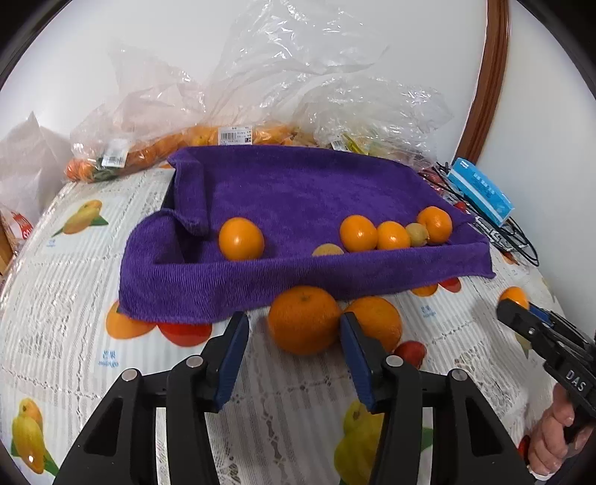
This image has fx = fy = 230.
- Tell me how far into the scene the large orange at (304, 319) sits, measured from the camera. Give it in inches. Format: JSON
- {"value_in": 4.6}
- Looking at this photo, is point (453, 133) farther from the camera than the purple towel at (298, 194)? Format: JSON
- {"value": true}
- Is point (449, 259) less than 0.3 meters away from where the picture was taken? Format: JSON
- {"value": true}
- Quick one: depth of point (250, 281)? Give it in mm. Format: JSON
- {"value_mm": 131}
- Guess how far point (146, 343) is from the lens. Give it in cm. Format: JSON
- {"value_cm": 11.6}
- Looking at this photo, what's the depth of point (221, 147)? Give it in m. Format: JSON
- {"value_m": 0.253}
